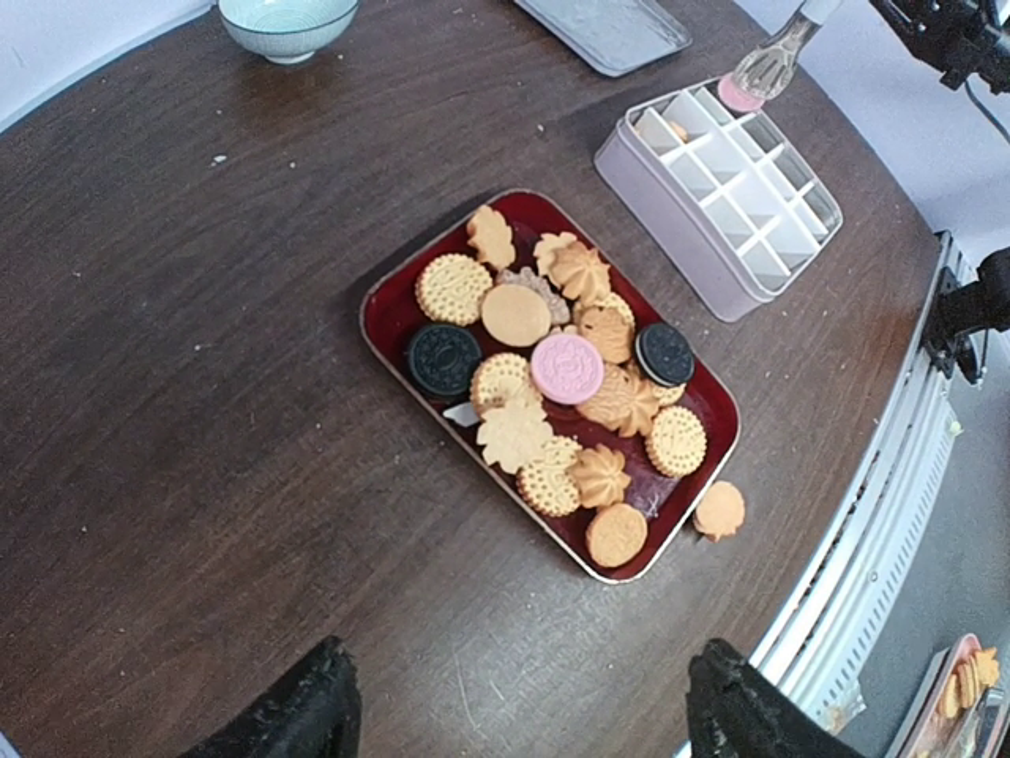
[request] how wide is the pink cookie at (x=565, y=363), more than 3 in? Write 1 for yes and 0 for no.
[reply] 0
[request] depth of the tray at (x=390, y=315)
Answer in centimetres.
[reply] Around 31.6 cm.
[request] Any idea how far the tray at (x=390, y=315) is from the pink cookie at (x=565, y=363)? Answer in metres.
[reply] Best guess: 0.111 m.
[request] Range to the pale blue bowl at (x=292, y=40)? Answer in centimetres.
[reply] 29.7 cm, roughly.
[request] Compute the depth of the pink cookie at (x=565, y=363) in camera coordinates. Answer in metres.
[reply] Its depth is about 0.319 m.
